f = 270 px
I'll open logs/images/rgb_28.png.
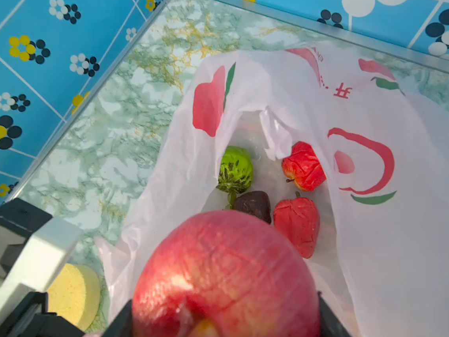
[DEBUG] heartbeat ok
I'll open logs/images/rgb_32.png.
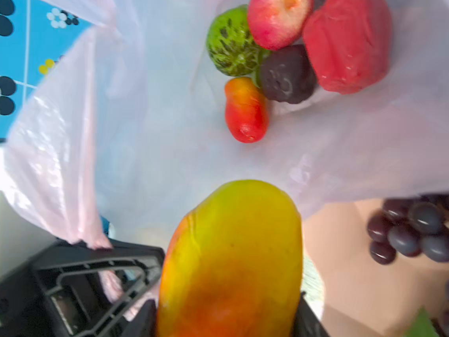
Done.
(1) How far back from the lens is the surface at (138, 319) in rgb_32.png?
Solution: About 3.1 inches.
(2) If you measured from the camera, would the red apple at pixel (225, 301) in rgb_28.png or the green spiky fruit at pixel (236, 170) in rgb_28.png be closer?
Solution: The red apple sits closer.
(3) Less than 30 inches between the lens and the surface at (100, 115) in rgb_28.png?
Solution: yes
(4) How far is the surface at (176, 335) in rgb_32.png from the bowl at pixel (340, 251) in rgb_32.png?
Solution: About 6.9 inches apart.
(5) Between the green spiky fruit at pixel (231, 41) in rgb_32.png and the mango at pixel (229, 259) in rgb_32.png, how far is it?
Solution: The distance is about 9.9 inches.
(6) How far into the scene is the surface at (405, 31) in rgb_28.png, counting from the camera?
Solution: Approximately 17.4 inches.
